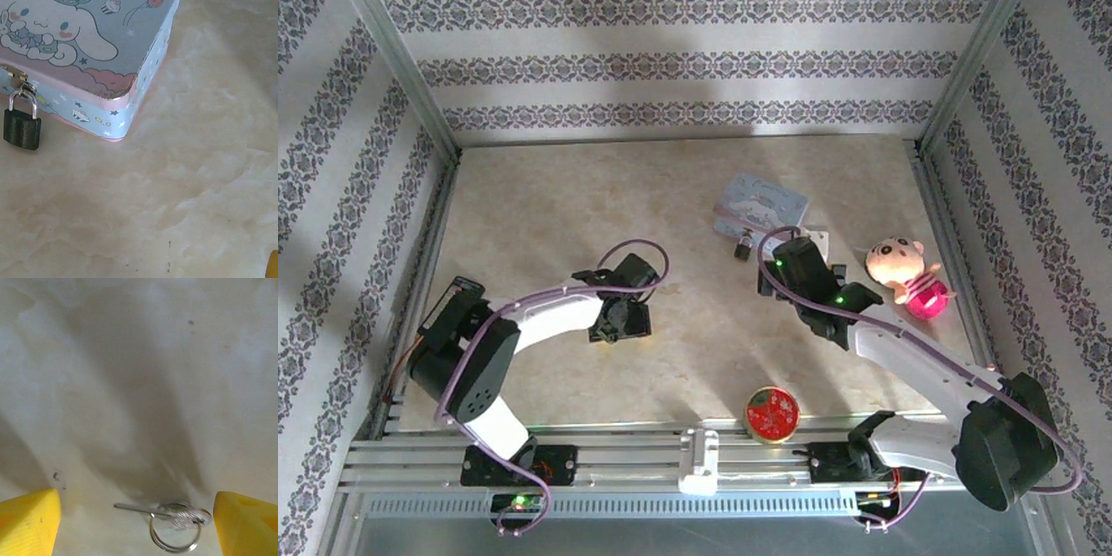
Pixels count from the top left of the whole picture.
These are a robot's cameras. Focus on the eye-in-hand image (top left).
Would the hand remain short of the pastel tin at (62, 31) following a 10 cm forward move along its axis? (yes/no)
Yes
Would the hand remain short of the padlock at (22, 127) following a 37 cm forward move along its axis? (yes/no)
No
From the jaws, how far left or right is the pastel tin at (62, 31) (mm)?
Left 48 mm
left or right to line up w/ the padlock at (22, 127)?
Left
